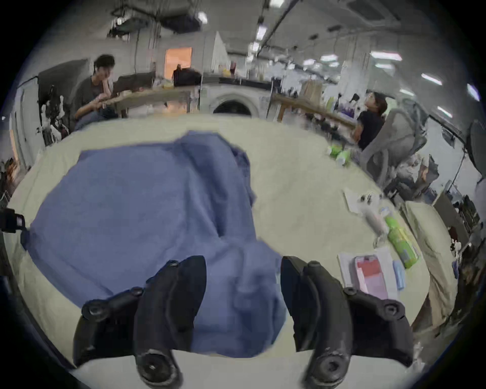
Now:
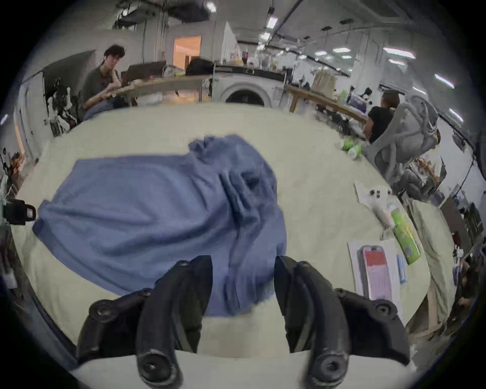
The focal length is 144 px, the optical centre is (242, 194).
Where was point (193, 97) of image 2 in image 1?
[181, 108]
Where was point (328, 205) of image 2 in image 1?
[316, 214]
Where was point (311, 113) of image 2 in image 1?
[299, 122]
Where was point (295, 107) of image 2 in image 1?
[282, 117]
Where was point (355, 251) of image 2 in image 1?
[346, 263]
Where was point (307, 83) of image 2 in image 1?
[295, 92]
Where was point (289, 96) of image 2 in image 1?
[278, 106]
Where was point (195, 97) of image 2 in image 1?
[183, 109]
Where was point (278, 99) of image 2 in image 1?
[265, 109]
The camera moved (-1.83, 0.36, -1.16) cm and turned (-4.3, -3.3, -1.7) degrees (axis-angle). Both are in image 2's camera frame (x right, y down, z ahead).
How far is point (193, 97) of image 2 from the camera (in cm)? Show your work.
Same point in image 1: (181, 108)
Lens distortion: too large to triangulate
Depth ≈ 133.6 cm
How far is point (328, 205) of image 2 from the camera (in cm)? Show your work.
Same point in image 1: (316, 214)
Lens distortion: too large to triangulate
Depth ≈ 26.8 cm
